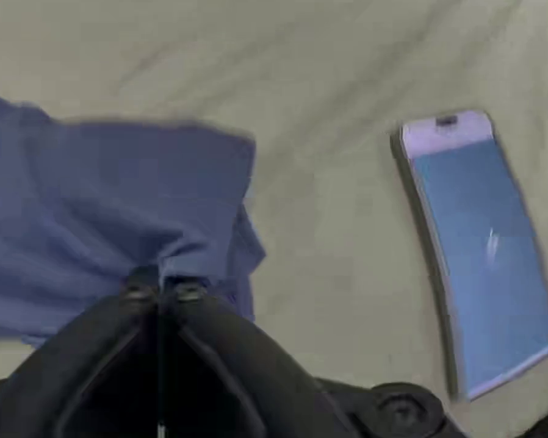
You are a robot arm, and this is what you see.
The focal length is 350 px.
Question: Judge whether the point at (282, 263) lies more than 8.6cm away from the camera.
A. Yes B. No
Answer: A.

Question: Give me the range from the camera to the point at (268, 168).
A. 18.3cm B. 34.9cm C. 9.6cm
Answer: A.

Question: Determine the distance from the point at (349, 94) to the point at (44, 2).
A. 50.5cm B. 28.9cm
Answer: B.

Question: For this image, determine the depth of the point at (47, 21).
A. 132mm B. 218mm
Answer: B.

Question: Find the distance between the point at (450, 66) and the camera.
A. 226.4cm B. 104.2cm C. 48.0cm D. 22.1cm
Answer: D.

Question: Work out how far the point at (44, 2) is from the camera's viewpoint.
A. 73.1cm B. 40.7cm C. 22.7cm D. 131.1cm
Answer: C.

